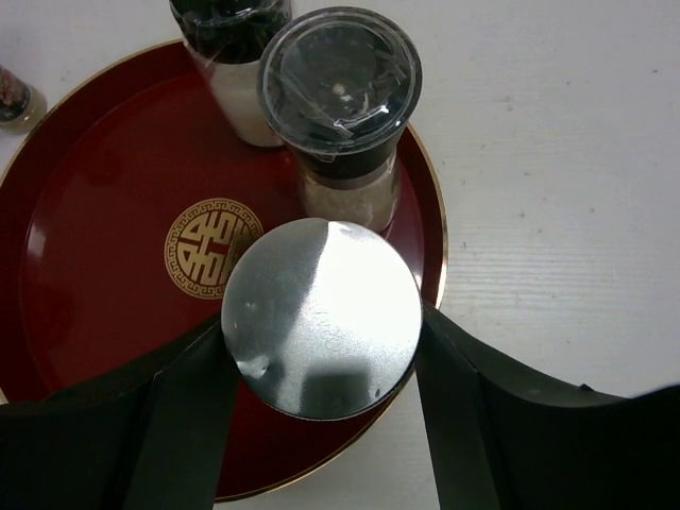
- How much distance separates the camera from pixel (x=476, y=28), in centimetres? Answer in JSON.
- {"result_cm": 31.1}
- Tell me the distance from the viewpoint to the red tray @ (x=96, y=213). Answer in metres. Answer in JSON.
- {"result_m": 0.294}
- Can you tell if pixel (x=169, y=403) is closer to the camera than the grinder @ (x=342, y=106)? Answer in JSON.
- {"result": true}
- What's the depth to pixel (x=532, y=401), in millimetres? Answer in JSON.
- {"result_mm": 60}
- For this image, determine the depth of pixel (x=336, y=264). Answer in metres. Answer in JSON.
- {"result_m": 0.119}
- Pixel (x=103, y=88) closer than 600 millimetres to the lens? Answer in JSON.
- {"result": true}
